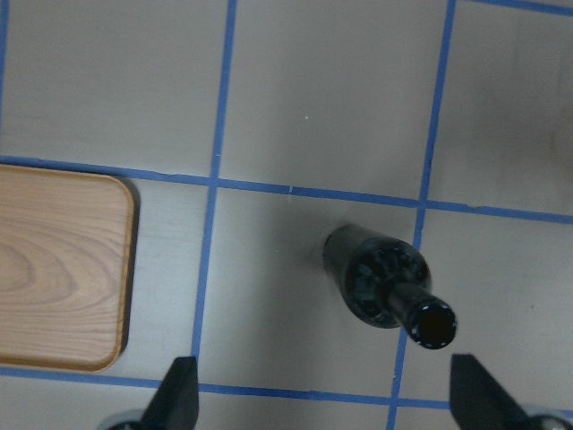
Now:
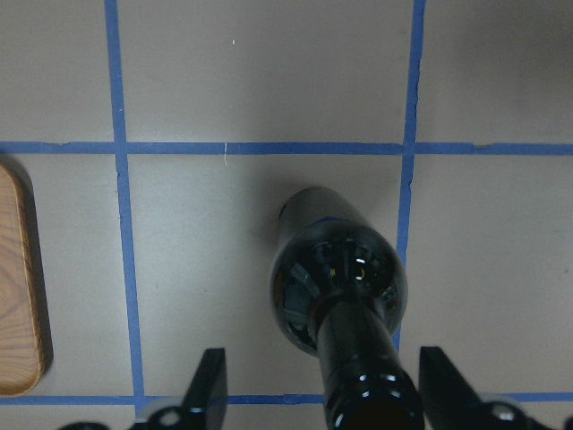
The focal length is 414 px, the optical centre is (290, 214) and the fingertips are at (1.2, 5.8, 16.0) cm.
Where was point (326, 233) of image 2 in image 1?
[378, 245]
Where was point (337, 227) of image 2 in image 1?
[386, 241]
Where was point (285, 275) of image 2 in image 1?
[353, 271]
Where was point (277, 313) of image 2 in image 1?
[349, 296]
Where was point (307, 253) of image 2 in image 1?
[368, 257]
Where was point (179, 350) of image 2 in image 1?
[230, 345]
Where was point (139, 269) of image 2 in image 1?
[210, 275]
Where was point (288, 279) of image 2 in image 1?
[356, 273]
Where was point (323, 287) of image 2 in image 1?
[382, 276]
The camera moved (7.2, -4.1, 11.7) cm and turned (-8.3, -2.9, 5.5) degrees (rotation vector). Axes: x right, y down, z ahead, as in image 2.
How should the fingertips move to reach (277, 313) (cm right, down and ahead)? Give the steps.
Match in image 1: (349, 296)
Lens distortion: small
Corrected for the turn = (349, 296) rotated by (8.3, 2.9, -5.5) degrees = (374, 229)
Parallax in x = 374 - 277 = 97 px
Pixels from centre = 374 - 290 = 84 px
Depth = (focal length × move right - pixels from centre × move ahead) / parallax = (414 × 7.2 - 84 × 11.7) / 97 = (2980.8 - 982.8) / 97 = 1998 / 97 = 20.6 cm
Right of the camera = (x - centre x) × depth / focal length = (277 - 290) × 20.6 / 414 = -0.6 cm
Down from the camera = (y - centre y) × depth / focal length = (313 - 214) × 20.6 / 414 = 4.9 cm
From the fingertips = (right, down, depth) - fingertips = (-0.6, 4.9, 20.6) - (1.2, 5.8, 16.0) = (-1.8, -0.9, 4.6) cm
Between the fingers? no
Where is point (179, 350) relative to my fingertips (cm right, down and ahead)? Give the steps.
Match in image 1: (230, 345)
Lens distortion: small
Corrected for the turn = (230, 345) rotated by (8.3, 2.9, -5.5) degrees = (262, 285)
Parallax in x = 262 - 179 = 83 px
Pixels from centre = 262 - 290 = -28 px
Depth = (focal length × move right - pixels from centre × move ahead) / parallax = (414 × 7.2 - (-28) × 11.7) / 83 = (2980.8 - (-327.6)) / 83 = 3308.4 / 83 = 39.9 cm
Right of the camera = (x - centre x) × depth / focal length = (179 - 290) × 39.9 / 414 = -10.7 cm
Down from the camera = (y - centre y) × depth / focal length = (350 - 214) × 39.9 / 414 = 13.1 cm
From the fingertips = (right, down, depth) - fingertips = (-10.7, 13.1, 39.9) - (1.2, 5.8, 16.0) = (-11.9, 7.3, 23.9) cm
Between the fingers? no
